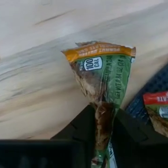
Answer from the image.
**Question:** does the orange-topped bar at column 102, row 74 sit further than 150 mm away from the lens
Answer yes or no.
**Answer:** No.

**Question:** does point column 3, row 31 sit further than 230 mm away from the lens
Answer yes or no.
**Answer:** No.

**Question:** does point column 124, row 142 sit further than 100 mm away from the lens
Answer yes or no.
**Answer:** No.

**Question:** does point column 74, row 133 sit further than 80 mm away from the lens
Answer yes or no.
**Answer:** No.

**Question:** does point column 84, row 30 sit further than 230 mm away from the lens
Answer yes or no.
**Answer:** No.

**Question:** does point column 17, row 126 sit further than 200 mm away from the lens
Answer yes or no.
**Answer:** No.

